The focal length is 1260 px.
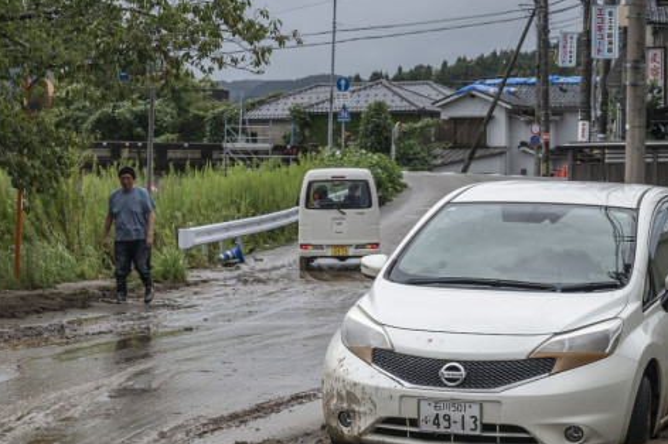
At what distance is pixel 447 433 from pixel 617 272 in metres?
1.69

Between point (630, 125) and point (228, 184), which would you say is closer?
point (630, 125)

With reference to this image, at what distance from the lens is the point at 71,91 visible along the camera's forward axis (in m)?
18.5

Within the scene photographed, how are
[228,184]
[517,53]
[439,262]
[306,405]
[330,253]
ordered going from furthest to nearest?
[517,53] > [228,184] > [330,253] > [306,405] > [439,262]

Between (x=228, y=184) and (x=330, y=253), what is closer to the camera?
(x=330, y=253)

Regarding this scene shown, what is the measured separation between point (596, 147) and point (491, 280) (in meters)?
32.4

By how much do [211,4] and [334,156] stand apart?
26.8m

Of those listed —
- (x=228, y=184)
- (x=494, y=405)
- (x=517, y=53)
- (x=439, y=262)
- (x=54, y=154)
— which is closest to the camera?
(x=494, y=405)

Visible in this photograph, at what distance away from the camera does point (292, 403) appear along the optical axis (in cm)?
995

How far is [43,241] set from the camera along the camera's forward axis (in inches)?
859

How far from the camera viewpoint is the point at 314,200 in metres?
26.5

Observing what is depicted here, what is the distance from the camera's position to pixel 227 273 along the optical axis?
24.8 metres

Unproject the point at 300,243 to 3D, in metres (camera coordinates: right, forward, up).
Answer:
(-0.70, 26.31, -0.46)

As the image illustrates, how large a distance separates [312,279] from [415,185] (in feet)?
93.1

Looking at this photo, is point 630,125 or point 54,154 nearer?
point 54,154

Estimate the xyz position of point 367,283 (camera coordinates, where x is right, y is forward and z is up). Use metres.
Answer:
(0.60, 22.77, -1.11)

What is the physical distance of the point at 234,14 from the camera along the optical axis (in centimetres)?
1853

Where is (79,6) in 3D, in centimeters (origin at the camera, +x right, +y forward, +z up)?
(-360, 1782, 306)

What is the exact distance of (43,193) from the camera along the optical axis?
16.8 metres

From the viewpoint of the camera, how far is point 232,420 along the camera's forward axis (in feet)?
30.0

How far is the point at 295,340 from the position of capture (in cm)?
1418

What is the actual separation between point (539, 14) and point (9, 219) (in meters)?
40.8

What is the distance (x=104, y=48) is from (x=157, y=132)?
5612 centimetres
